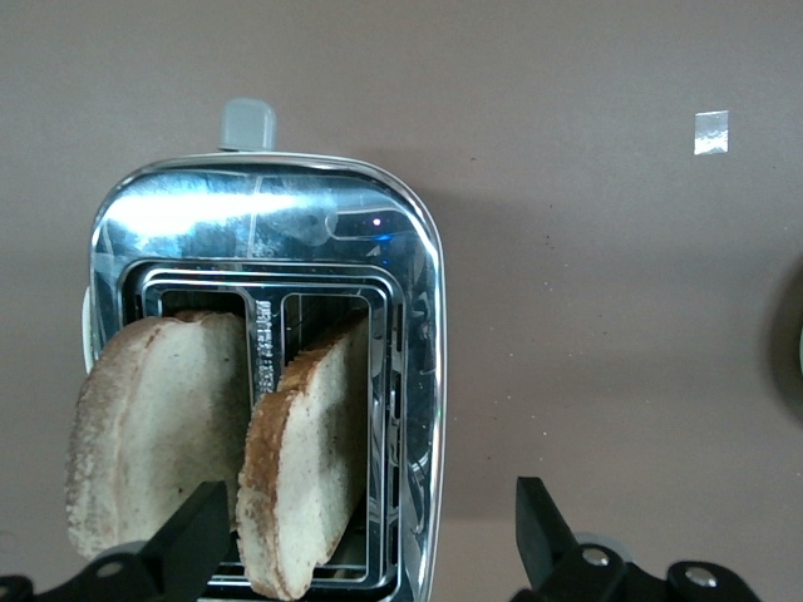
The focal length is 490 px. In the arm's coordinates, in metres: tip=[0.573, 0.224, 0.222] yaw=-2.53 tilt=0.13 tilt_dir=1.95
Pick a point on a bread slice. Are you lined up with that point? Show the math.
Bread slice: pixel (303, 477)
Spot straight below the gripper: (384, 425)
Gap right in the picture ≈ -0.031 m
Gap up in the picture ≈ -0.011 m
Picture right, in the arm's axes = (cos(yaw), sin(yaw)) = (cos(-2.53), sin(-2.53)) = (-0.819, -0.574)
Picture up, in the arm's axes = (-sin(yaw), cos(yaw)) = (0.574, -0.819)
Move = gap right × picture right + gap up × picture up = -0.031 × (-0.819, -0.574) + (-0.011) × (0.574, -0.819) = (0.019, 0.027) m
Goal = tip + move = (0.573, 0.224) + (0.019, 0.027) = (0.592, 0.251) m
Length of the move = √(0.019² + 0.027²) = 0.033 m
Lined up (within 0.02 m)? 0.033 ≥ 0.02, so no
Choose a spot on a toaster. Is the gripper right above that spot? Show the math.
Toaster: pixel (289, 241)
Spot straight below the gripper: (384, 425)
Gap right in the picture ≈ -0.036 m
Gap up in the picture ≈ 0.080 m
Picture right, in the arm's axes = (cos(yaw), sin(yaw)) = (cos(-2.53), sin(-2.53)) = (-0.819, -0.574)
Picture up, in the arm's axes = (-sin(yaw), cos(yaw)) = (0.574, -0.819)
Move = gap right × picture right + gap up × picture up = -0.036 × (-0.819, -0.574) + 0.080 × (0.574, -0.819) = (0.075, -0.045) m
Goal = tip + move = (0.573, 0.224) + (0.075, -0.045) = (0.648, 0.179) m
Length of the move = √(0.075² + (-0.045)²) = 0.087 m
Lined up (within 0.02 m)? 0.087 ≥ 0.02, so no
